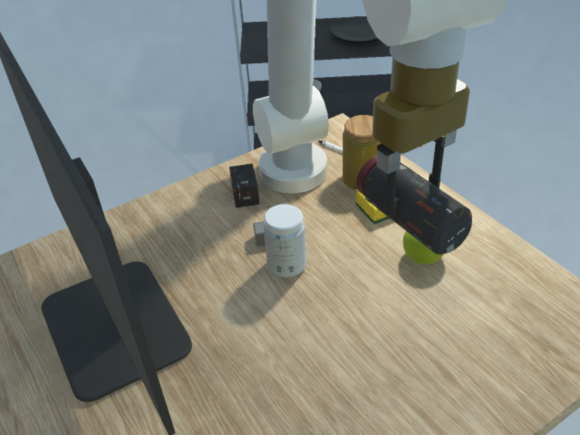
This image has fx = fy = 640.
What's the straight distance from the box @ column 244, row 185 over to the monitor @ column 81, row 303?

~333 mm

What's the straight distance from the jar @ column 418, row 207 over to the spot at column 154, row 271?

~489 mm

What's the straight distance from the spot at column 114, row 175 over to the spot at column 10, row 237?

~506 mm

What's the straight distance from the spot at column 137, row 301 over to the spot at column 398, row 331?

~394 mm

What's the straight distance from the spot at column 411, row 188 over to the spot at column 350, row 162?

~393 mm

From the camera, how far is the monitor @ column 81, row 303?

985 mm or so.

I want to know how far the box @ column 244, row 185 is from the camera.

Its depth is about 1128 mm.

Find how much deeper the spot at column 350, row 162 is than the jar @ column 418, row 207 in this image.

402 mm.

